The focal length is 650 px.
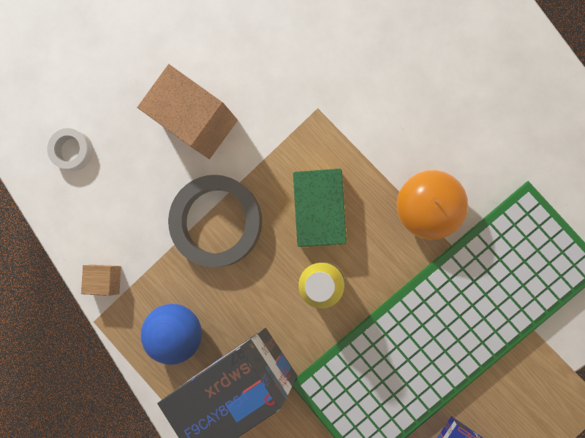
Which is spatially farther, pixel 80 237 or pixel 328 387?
pixel 80 237

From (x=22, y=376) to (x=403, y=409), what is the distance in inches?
52.45

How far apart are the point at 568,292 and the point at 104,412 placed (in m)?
1.344

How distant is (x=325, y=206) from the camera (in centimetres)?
74.1

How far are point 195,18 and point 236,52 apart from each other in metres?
0.068

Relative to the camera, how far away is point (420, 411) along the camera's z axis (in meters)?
0.733

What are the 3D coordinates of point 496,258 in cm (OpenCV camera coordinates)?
(23.0, 4.5, 73.5)

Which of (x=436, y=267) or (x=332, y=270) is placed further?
(x=436, y=267)

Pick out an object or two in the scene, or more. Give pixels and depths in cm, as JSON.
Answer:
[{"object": "box", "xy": [232, 391], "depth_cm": 59.8}, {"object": "ball", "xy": [171, 333], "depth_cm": 71.4}, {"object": "block", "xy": [101, 279], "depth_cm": 76.0}]

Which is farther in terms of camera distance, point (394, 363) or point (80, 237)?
point (80, 237)

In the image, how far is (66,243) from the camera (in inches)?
31.56

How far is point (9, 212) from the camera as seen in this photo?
69.93 inches

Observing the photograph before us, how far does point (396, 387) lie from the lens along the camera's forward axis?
737mm

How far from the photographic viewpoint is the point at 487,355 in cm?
72.9

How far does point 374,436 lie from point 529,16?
0.518 metres

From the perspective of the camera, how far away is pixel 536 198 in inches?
29.03

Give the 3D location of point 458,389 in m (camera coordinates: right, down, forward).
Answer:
(0.186, 0.191, 0.733)

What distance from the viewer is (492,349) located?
729 millimetres
